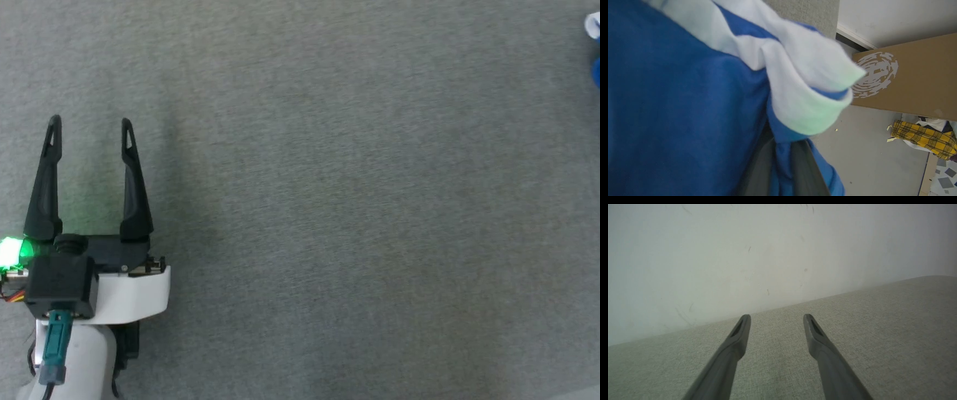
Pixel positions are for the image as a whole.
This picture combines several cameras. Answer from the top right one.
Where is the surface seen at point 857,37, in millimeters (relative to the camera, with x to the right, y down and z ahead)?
(312, -249, 544)

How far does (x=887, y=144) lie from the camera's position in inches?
29.31

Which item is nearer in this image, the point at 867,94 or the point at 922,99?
the point at 922,99

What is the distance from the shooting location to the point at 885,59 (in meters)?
0.481

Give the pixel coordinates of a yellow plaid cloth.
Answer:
(921,135)

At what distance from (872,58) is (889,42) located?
0.407 feet

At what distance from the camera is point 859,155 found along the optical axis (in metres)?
0.635

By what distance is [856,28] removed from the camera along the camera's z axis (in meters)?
0.501

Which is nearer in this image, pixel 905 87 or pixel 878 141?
pixel 905 87

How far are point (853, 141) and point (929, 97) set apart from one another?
34.3 centimetres

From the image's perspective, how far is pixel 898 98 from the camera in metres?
0.422

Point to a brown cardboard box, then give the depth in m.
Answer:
(911, 79), 0.395 m

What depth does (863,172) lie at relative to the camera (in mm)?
658

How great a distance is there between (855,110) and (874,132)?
206mm

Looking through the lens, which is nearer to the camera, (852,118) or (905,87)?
(905,87)

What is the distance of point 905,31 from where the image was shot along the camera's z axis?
1.533ft

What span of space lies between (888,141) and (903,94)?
1.577 ft

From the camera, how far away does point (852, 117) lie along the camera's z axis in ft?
1.949

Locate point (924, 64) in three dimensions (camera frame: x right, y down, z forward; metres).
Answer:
(0.413, -0.096, 0.368)
